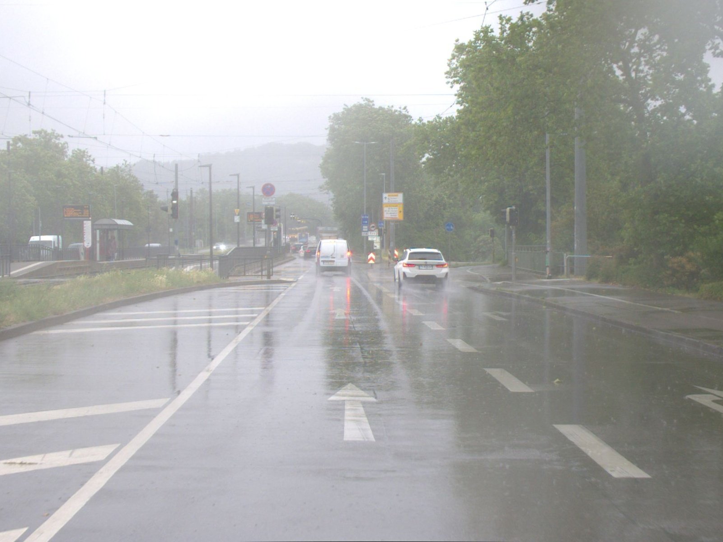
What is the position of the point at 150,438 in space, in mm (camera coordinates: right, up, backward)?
(-1647, -1303, -12099)

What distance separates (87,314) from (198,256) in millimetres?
30063

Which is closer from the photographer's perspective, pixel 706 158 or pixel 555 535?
pixel 555 535

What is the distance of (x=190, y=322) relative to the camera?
92.0ft

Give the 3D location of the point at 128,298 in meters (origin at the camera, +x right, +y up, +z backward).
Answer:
(-5.21, -0.61, -34.64)

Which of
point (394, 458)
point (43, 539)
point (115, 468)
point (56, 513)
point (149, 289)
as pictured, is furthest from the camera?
point (149, 289)

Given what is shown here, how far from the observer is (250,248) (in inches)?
2936

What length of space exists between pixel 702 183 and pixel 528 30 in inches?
272

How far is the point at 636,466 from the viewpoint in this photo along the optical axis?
10950 mm

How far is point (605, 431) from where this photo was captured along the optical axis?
1282 centimetres

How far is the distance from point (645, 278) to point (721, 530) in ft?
131

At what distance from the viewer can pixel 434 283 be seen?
54527 mm

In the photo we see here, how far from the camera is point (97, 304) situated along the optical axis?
31.7 m

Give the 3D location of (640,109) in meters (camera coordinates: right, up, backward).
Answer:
(8.69, 5.01, -48.24)

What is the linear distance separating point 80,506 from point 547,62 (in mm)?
30605

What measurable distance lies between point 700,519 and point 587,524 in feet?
2.44

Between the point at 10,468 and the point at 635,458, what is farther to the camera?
the point at 635,458

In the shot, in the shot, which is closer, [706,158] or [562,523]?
[562,523]

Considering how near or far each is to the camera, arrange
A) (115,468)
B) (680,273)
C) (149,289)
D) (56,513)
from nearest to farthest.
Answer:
1. (56,513)
2. (115,468)
3. (149,289)
4. (680,273)

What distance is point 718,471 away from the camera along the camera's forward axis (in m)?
10.5

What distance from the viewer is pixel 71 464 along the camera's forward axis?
34.8ft

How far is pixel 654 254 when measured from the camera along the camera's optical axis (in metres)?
48.4

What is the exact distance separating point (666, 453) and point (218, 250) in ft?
160
